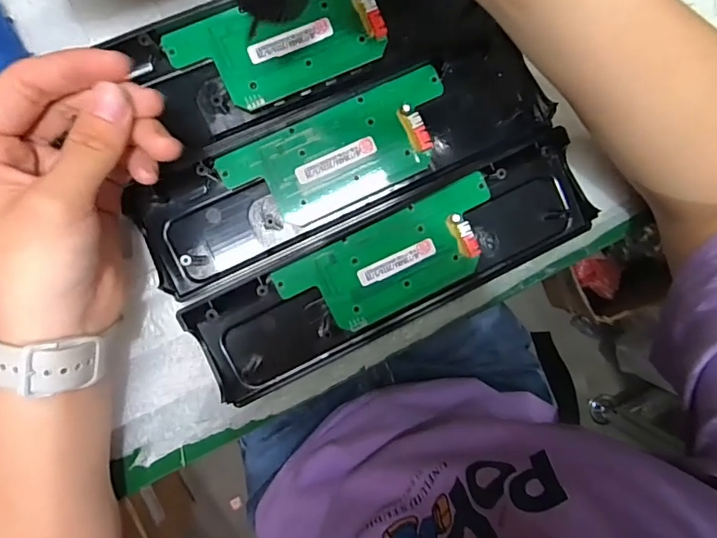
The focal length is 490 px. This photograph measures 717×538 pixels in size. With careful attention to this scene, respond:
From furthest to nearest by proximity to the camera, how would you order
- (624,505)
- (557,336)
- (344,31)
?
(557,336)
(344,31)
(624,505)

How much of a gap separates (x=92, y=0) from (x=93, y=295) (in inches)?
6.88

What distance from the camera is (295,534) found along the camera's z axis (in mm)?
434

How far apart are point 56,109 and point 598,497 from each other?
0.315 m

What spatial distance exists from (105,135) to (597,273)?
3.017 feet

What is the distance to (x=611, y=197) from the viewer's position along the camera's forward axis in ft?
1.024

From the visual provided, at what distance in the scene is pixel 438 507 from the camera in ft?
0.970

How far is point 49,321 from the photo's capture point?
0.213 meters

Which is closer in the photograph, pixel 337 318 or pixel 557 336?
pixel 337 318

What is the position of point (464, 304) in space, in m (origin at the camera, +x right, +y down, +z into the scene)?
(0.069, 0.023, 0.313)

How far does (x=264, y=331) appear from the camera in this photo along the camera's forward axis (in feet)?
0.987

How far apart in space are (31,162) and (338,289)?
0.519 ft

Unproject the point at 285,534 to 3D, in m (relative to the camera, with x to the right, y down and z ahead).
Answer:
(-0.064, 0.236, 0.442)

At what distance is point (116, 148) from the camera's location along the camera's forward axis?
21.6 centimetres

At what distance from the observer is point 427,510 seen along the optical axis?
30.1cm

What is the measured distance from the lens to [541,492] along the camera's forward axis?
25.1cm

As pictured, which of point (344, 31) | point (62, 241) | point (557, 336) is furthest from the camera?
point (557, 336)

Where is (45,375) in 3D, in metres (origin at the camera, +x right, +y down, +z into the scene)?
(-0.131, 0.045, 0.216)

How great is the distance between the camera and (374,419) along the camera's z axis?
427 mm

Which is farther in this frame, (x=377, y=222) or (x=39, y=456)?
(x=377, y=222)

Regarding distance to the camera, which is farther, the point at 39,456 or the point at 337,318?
the point at 337,318

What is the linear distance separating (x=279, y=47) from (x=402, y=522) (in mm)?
292

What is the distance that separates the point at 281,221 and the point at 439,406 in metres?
0.235
